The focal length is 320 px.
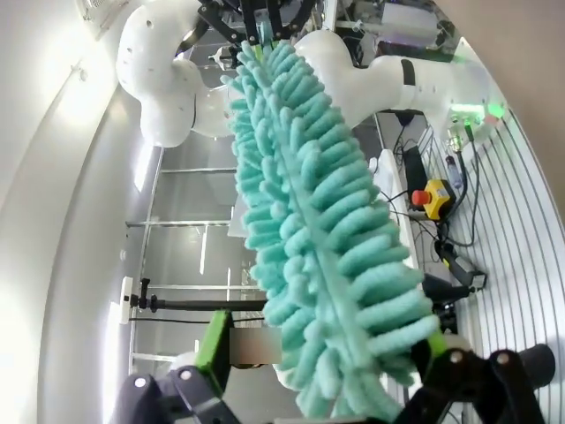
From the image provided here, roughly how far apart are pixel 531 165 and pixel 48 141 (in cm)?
235.9

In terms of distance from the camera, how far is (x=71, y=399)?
67.23 inches

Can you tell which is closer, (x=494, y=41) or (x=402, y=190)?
(x=494, y=41)

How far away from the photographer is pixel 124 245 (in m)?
2.612

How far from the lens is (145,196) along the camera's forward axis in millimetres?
2985

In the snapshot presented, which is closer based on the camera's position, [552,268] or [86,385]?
[552,268]

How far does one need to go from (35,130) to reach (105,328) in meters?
1.585

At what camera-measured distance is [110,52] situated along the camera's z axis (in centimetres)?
226.1

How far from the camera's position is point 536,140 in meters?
0.279

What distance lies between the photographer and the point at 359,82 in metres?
0.455

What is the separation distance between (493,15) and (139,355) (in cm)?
294.2

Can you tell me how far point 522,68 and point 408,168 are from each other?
0.436 metres

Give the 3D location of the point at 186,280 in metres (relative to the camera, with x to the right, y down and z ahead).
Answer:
(-0.790, 0.515, 2.723)

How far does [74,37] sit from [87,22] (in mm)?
235

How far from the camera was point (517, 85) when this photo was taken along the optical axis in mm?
298

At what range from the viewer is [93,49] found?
2036mm

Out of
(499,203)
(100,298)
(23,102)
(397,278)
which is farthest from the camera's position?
(100,298)

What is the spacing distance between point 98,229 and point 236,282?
4.065 ft

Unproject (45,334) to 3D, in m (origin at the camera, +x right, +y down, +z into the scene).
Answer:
(-1.507, 0.733, 1.624)

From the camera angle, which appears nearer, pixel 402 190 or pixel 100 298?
pixel 402 190

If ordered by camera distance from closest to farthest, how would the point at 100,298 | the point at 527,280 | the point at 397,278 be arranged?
1. the point at 397,278
2. the point at 527,280
3. the point at 100,298

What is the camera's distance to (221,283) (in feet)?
8.906

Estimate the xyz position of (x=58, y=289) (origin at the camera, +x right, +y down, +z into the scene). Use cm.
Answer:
(-148.9, 46.1, 181.8)
